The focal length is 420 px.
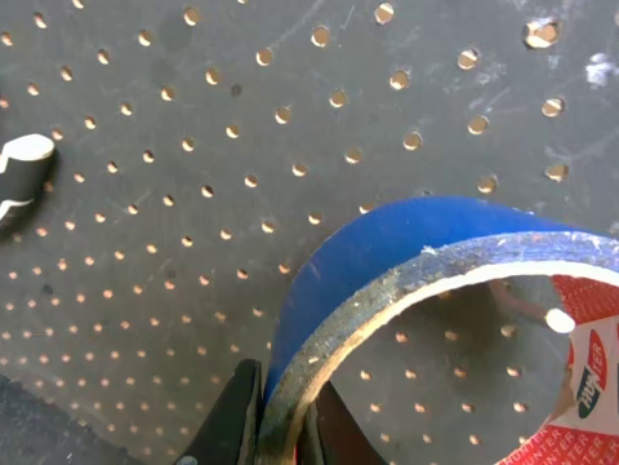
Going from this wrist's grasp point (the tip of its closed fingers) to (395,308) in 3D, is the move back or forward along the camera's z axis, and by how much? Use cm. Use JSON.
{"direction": "back", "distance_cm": 2.9}

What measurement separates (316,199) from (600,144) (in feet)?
0.28

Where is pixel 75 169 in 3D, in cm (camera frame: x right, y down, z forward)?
(-9.8, -2.6, 17.0)

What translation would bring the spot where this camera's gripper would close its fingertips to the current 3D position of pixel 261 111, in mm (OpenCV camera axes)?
(-9, -72, 43)

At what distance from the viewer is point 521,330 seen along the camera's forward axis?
6.05 inches

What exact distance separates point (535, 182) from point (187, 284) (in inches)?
5.42

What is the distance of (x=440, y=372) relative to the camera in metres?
0.17

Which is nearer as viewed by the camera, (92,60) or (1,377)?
(92,60)

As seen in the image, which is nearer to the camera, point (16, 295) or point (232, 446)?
point (232, 446)

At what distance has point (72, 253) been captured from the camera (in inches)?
7.59

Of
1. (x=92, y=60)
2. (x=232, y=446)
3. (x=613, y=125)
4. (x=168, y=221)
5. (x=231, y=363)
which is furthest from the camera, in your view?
(x=231, y=363)

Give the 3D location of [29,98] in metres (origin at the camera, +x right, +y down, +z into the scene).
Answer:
(-0.111, -0.053, 0.159)

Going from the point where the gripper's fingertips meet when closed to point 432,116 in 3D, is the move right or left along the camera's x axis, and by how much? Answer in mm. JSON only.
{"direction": "right", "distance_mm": 44}

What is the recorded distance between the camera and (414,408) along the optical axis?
183mm

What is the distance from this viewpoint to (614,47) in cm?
11.2

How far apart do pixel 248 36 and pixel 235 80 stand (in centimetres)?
1.4

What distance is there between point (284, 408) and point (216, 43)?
11.3 cm

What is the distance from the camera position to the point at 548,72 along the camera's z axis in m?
0.12

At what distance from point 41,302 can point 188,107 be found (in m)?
0.15

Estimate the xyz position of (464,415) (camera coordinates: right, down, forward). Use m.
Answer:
(0.064, 0.075, 0.178)

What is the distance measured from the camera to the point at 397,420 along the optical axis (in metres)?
0.19

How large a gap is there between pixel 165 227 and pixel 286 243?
2.09 inches

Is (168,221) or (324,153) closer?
(324,153)

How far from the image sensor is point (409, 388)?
0.18m

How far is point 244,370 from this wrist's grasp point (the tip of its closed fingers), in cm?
1.2

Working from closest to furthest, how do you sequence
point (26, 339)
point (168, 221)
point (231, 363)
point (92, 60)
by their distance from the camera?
point (92, 60) < point (168, 221) < point (231, 363) < point (26, 339)

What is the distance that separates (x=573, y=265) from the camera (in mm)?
67
